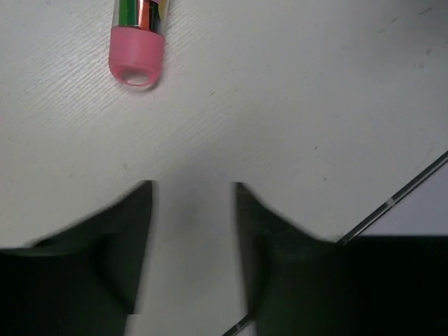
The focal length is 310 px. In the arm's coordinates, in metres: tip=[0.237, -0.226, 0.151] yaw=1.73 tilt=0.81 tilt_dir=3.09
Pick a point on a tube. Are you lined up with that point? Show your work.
Tube: pixel (140, 22)
Spot straight below the gripper: (168, 157)
Error right in the image ≈ -0.023 m
Error up in the image ≈ 0.106 m
Image right, in the arm's axes = (cos(yaw), sin(yaw)) = (cos(1.73), sin(1.73)) = (-0.159, 0.987)
Image up, in the arm's axes = (-sin(yaw), cos(yaw)) = (-0.987, -0.159)
Move = error right · image right + error up · image up = -0.023 · (-0.159, 0.987) + 0.106 · (-0.987, -0.159) = (-0.101, -0.040) m
Goal = tip + move = (0.237, -0.226) + (-0.101, -0.040) = (0.136, -0.266) m
Distance to move = √((-0.101)² + (-0.040)²) = 0.109 m
Lined up (within 0.02 m)? 0.109 ≥ 0.02, so no
